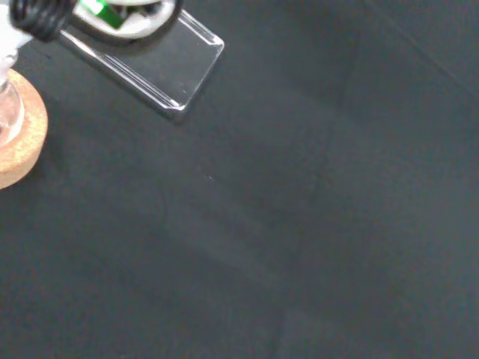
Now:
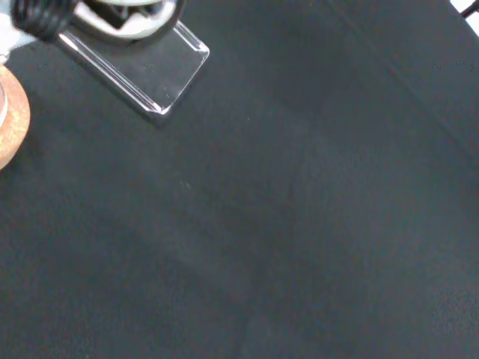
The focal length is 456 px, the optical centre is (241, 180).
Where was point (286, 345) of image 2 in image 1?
[326, 335]
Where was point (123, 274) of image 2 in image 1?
[152, 272]
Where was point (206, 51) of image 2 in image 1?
[221, 44]
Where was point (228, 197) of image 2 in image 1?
[254, 189]
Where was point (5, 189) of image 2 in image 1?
[30, 194]
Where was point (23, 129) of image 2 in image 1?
[41, 133]
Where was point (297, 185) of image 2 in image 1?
[325, 172]
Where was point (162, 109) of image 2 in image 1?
[180, 105]
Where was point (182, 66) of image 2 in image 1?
[197, 60]
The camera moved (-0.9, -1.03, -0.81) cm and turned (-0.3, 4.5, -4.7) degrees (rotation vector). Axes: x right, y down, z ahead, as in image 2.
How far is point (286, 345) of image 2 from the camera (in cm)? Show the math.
In image 1: (326, 335)
Lens distortion: small
Corrected for the turn = (326, 335) rotated by (0.3, -4.5, 4.7) degrees = (277, 336)
Disparity in x = 277 - 286 = -9 px, too small to triangulate
Depth by eye ≈ 38.1 cm
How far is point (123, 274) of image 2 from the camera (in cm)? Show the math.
In image 1: (152, 272)
Lens distortion: small
Corrected for the turn = (152, 272) rotated by (0.3, -4.5, 4.7) degrees = (107, 262)
Disparity in x = 107 - 123 = -16 px
Pixels from centre = 107 - 241 = -134 px
Depth = (focal length × move right - pixels from centre × move ahead) / disparity = (456 × (-0.9) - (-134) × (-0.81)) / (-16) = (-410.4 - 108.54) / (-16) = -518.94 / (-16) = 32.4 cm
